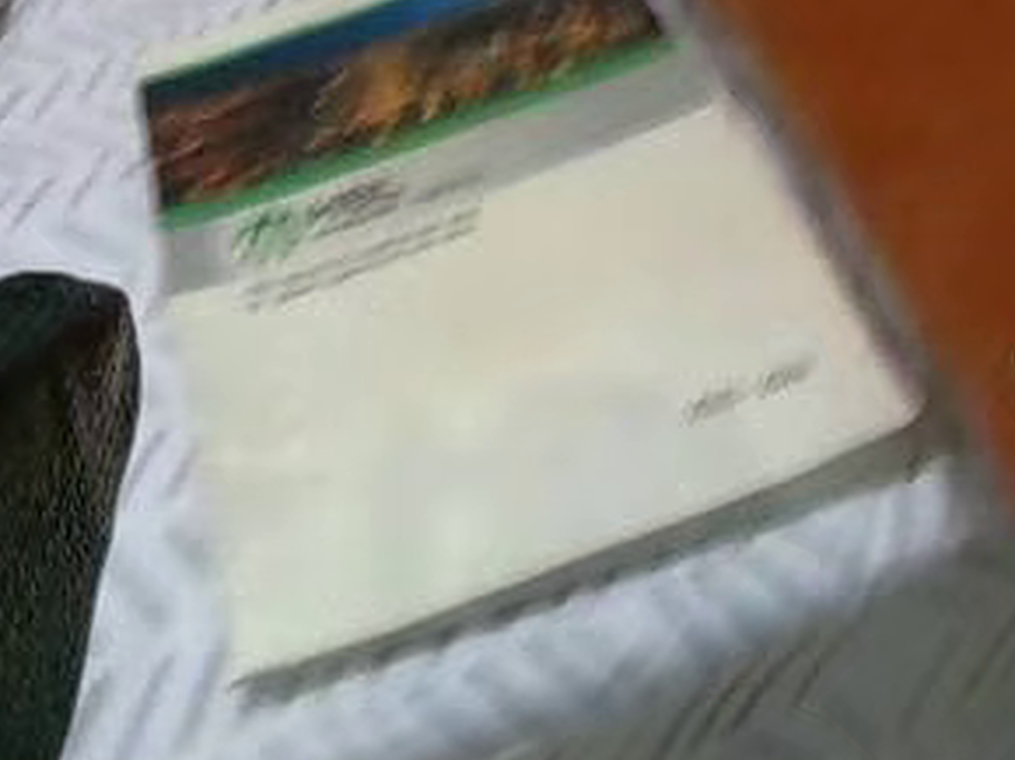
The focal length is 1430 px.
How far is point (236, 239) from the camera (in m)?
0.490
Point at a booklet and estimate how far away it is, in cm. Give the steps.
Position in the image: (519, 316)
Edges: (184, 372), (773, 161)
Apparent span = sqrt((773 - 184)**2 + (372 - 161)**2) = 626 px
Physical span ~ 19.9 cm
Distance = focal length * physical span / apparent span = 1430 * 19.9 / 626 = 45.5 cm
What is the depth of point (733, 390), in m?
0.402
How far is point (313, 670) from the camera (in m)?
0.379
